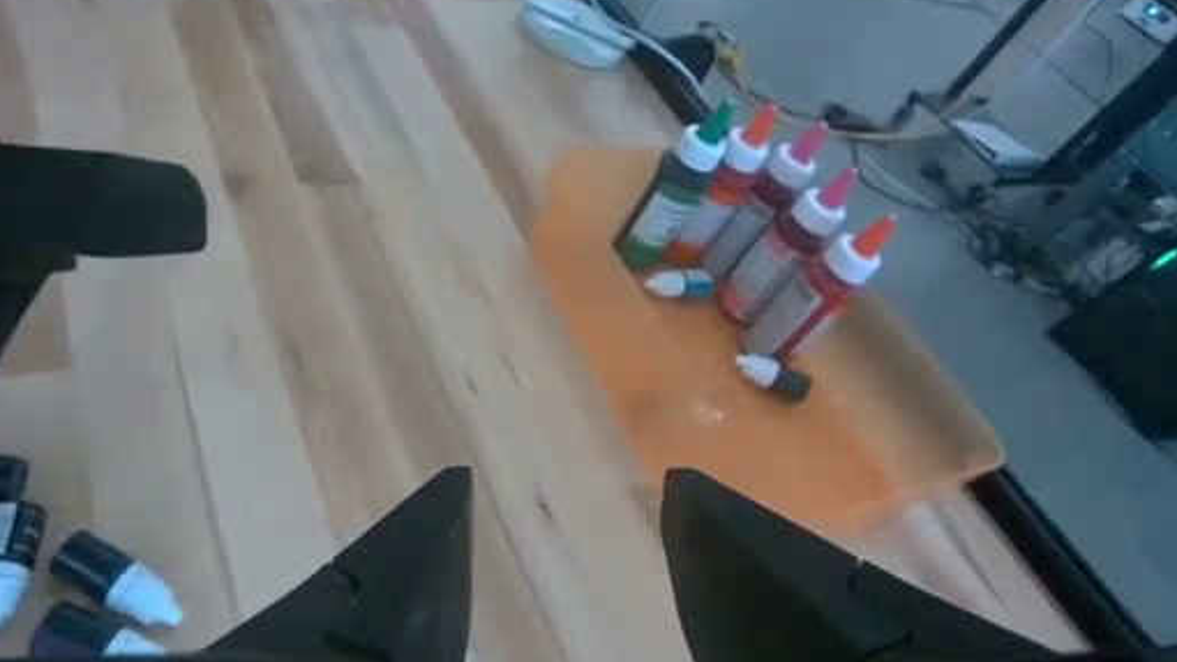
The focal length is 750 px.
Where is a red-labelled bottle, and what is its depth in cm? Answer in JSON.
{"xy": [815, 294], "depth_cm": 43.6}
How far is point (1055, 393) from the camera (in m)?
2.215
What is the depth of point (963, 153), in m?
2.974
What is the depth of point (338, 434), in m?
0.349
